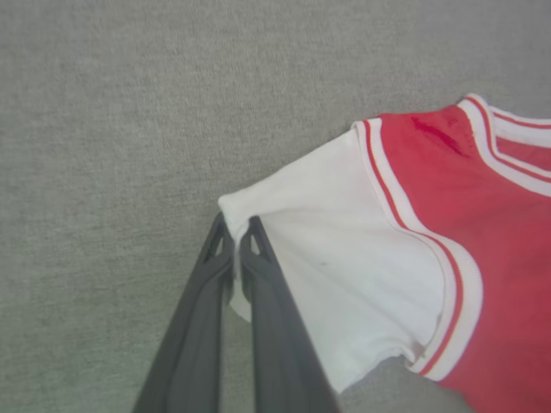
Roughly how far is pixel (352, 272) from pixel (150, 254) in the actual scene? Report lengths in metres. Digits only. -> 0.102
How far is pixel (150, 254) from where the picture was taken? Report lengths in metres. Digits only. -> 0.138
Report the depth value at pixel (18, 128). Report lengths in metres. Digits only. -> 0.131
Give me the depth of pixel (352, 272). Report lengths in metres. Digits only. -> 0.144
